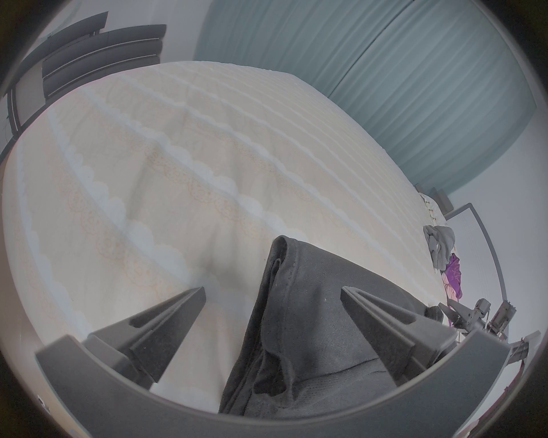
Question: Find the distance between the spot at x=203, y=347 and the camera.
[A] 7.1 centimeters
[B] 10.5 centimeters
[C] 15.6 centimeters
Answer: [A]

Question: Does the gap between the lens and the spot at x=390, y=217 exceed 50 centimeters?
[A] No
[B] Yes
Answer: [A]

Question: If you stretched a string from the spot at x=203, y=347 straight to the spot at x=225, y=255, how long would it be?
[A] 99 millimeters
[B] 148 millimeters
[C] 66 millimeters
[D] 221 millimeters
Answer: [C]

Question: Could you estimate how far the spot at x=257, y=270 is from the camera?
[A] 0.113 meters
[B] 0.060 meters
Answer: [A]

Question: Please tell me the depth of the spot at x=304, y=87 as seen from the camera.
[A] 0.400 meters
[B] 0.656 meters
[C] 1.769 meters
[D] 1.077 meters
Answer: [B]

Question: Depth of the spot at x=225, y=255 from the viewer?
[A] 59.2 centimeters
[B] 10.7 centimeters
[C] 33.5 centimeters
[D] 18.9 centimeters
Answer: [B]

